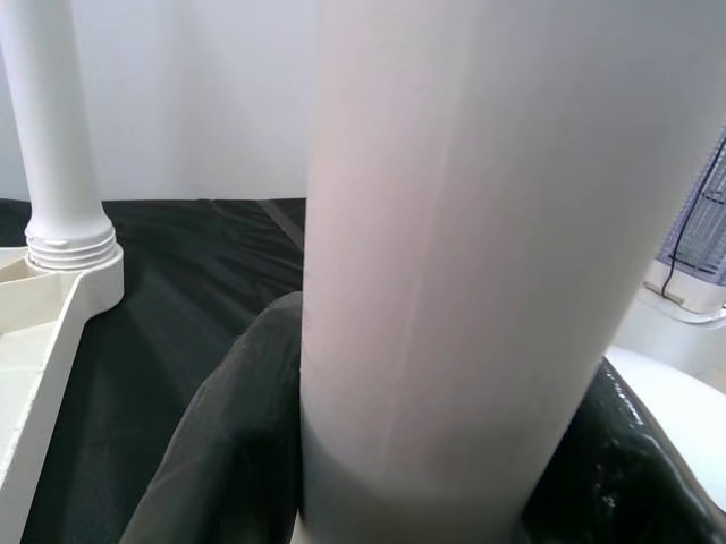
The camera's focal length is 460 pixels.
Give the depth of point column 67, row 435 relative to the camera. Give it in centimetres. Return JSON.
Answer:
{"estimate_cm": 23.5}
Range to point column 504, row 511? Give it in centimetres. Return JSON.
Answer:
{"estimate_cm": 6.1}
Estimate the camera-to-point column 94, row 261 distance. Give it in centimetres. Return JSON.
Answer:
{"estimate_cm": 33.3}
